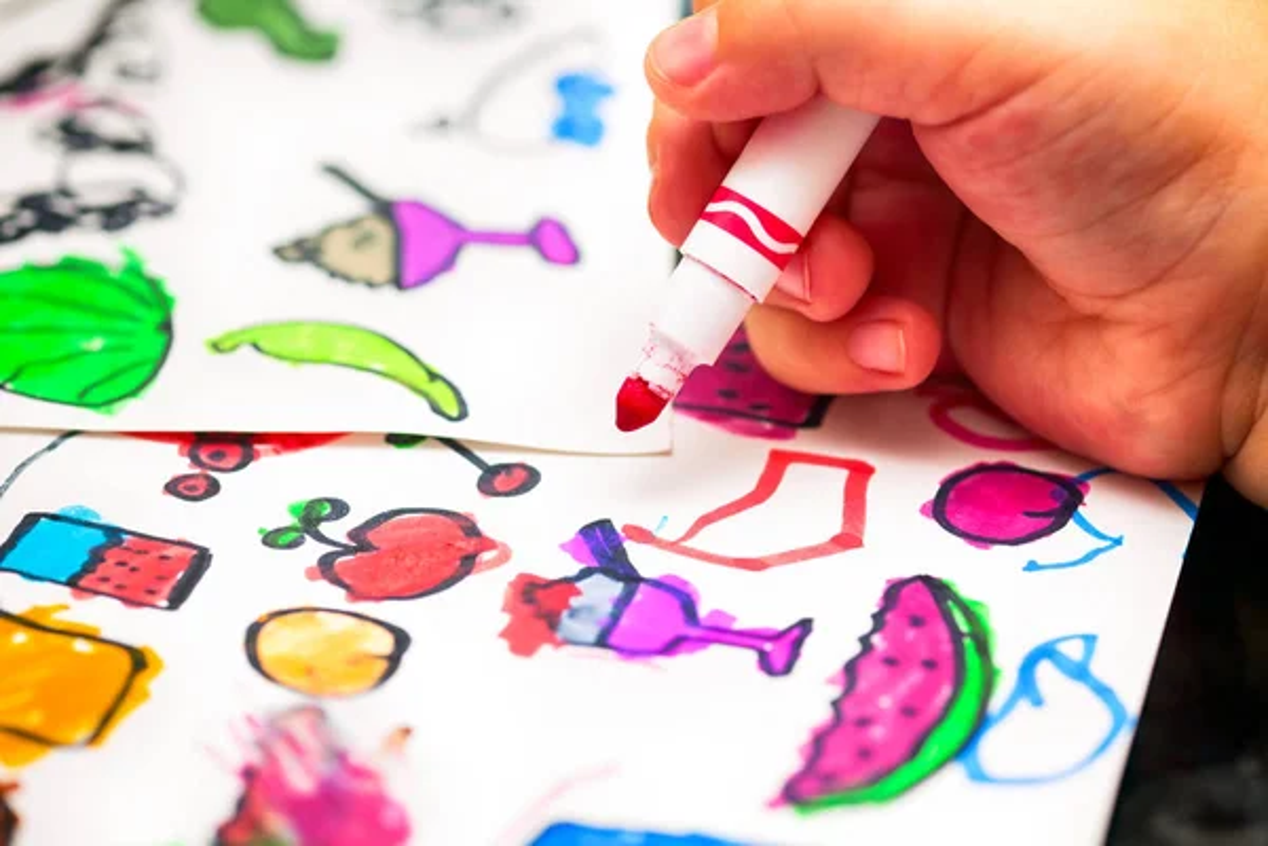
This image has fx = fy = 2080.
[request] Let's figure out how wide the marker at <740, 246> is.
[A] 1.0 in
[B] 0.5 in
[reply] B
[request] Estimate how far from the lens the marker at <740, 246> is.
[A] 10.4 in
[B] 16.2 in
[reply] A
